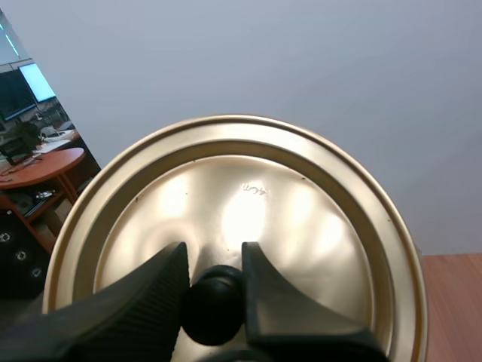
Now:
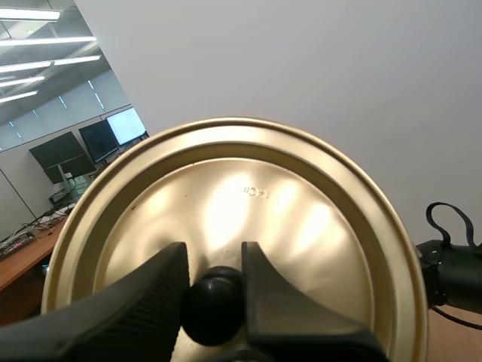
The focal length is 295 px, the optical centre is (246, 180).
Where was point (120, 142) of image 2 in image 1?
[39, 99]
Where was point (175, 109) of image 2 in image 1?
[90, 70]
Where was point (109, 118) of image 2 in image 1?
[22, 69]
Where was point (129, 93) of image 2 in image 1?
[25, 42]
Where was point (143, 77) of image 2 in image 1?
[44, 23]
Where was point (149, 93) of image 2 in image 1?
[54, 45]
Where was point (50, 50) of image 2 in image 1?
out of view
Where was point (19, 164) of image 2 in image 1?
out of view
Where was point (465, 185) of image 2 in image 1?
[397, 176]
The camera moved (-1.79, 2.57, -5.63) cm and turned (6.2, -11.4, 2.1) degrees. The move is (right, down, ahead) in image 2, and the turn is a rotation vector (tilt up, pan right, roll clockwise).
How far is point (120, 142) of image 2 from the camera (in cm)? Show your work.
Same point in image 1: (39, 99)
Lens distortion: small
With the camera's turn undone = (39, 99) rotated by (-6.2, 11.4, -2.1) degrees = (118, 145)
Parallax in y = 145 − 142 = 3 px, too small to triangulate
Depth by eye ≈ 348.7 cm
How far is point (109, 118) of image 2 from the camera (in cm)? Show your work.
Same point in image 1: (22, 69)
Lens distortion: small
With the camera's turn undone = (22, 69) rotated by (-6.2, 11.4, -2.1) degrees = (106, 121)
Parallax in x = 106 − 109 = -3 px, too small to triangulate
Depth by eye ≈ 341.5 cm
